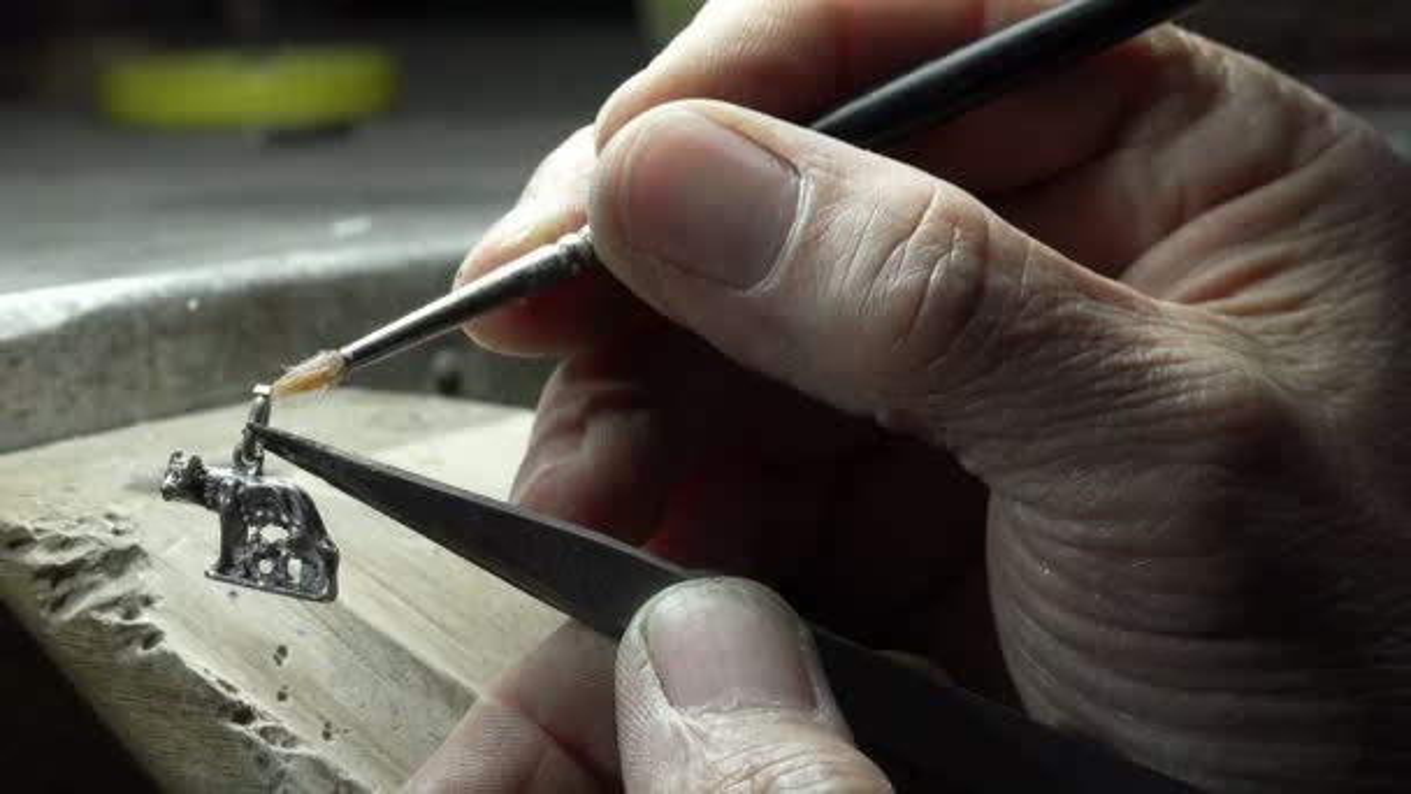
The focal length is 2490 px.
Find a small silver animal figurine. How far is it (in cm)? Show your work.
Position in the image: (258, 521)
Edges: (179, 451), (323, 600)
Size in the image = √((323 − 179)² + (600 − 451)²) = 207 px
True size ≈ 1.9 cm
Depth = focal length × true size / size in the image = 2490 × 1.9 / 207 = 22.9 cm
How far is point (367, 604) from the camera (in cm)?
24.8
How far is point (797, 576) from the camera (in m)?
0.283
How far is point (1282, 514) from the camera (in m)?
0.221
